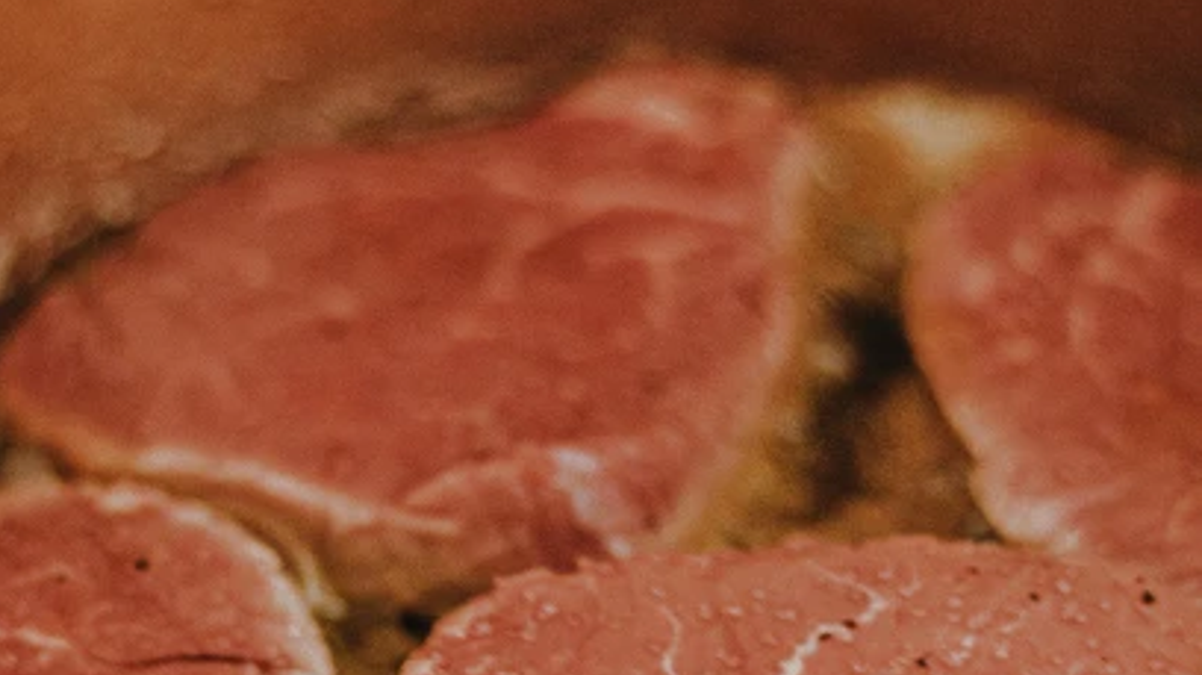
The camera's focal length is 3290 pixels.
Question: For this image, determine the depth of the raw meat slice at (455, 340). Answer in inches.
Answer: 15.2 inches

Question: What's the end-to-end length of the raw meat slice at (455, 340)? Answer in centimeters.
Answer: 9.5 centimeters

